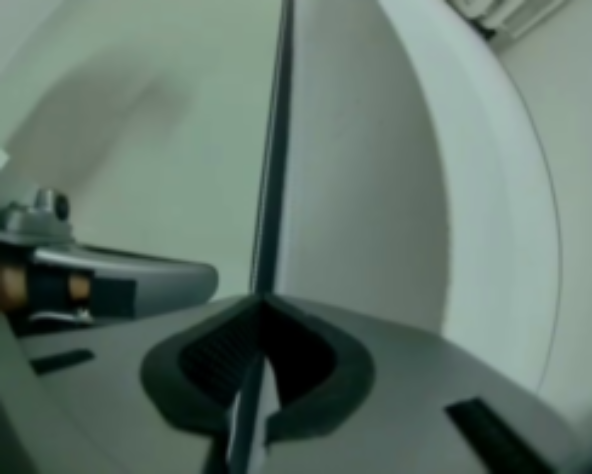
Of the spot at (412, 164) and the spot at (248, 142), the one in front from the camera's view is the spot at (412, 164).
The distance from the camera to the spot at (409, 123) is 7.1 cm.
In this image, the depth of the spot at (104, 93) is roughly 15.3 cm.
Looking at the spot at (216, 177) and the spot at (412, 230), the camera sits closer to the spot at (412, 230).
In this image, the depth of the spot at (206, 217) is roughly 21.8 cm.
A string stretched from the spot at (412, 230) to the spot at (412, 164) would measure 2.7 cm.
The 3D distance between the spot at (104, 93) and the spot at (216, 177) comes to 24.5 cm.
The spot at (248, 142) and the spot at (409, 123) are 22.2 cm apart.
